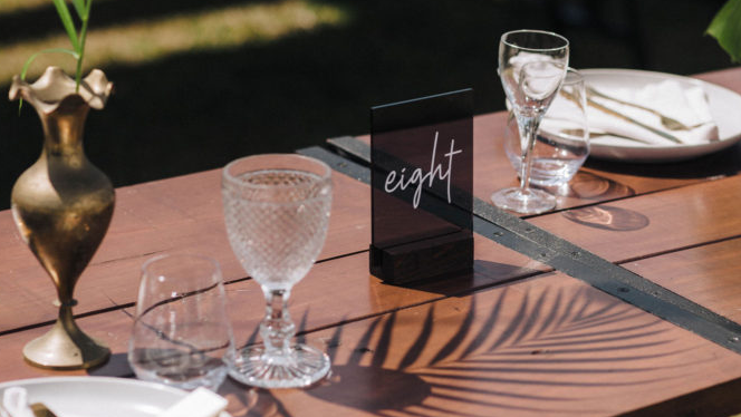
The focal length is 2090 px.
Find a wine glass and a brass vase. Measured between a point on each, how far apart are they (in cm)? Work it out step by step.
Wine glass: pixel (278, 258), depth ~ 156.3 cm
Brass vase: pixel (64, 207), depth ~ 156.9 cm
Gap in the image plane ~ 16.6 cm
Depth gap = 156.9 - 156.3 = 0.6 cm
Distance = sqrt(gap in the image plane**2 + depth gap**2) = sqrt(16.6**2 + 0.6**2) = 16.6 cm
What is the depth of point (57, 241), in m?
1.578
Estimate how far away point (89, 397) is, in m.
1.520
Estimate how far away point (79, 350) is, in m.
1.617
